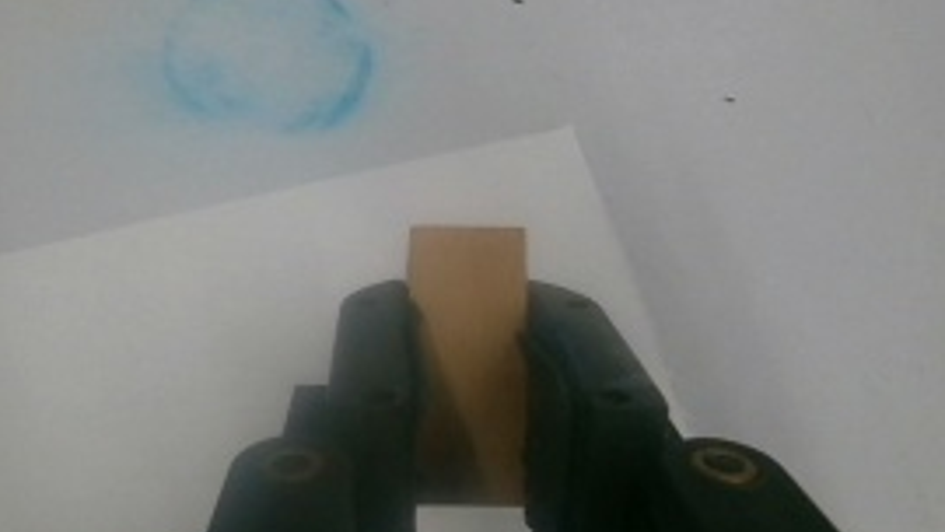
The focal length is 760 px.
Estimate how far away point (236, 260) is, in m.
0.164
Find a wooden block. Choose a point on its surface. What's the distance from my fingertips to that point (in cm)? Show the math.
Where the fingertips would meet: pixel (461, 369), depth ≈ 11.2 cm
Wooden block: pixel (467, 264), depth ≈ 10.0 cm
Ahead = object depth − fingertip depth = 10.0 − 11.2 = -1.2 cm
Right of the fingertips ≈ 0.0 cm
Down from the fingertips ≈ -1.4 cm
Distance = √(ahead² + right² + down²) = √((-1.2)² + 0.0² + (-1.4)²) = 1.8 cm
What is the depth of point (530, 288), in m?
0.107
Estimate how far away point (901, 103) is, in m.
0.191
